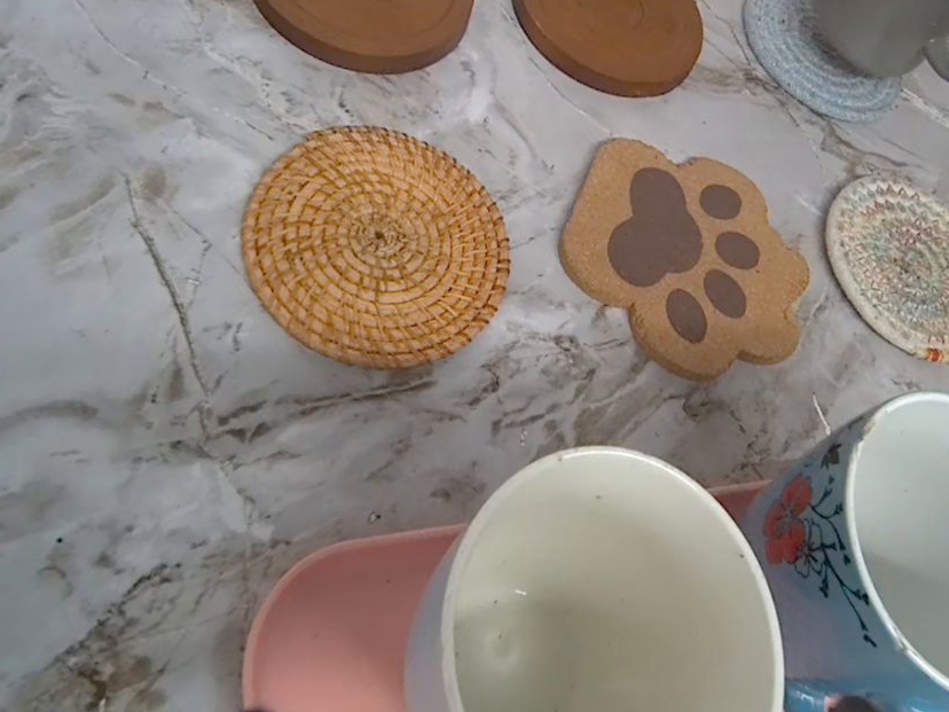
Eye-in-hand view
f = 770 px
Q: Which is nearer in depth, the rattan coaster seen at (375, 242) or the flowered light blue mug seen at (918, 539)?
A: the flowered light blue mug
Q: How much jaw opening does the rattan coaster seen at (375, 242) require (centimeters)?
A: approximately 10.5 cm
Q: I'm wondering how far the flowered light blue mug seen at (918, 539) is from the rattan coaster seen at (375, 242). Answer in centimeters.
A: approximately 22.3 cm
